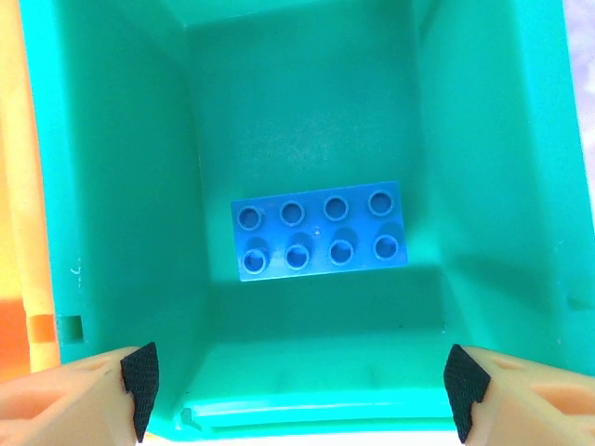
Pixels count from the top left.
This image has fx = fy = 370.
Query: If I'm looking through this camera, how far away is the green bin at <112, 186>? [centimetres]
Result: ~10.7 centimetres
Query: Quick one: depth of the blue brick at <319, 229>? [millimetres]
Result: ~137 millimetres
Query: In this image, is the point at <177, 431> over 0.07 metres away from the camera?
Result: Yep
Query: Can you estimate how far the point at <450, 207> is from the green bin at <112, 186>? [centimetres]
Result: ~11.7 centimetres
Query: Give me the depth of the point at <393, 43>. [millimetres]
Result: ~150 millimetres
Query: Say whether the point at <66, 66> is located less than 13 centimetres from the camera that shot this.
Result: Yep
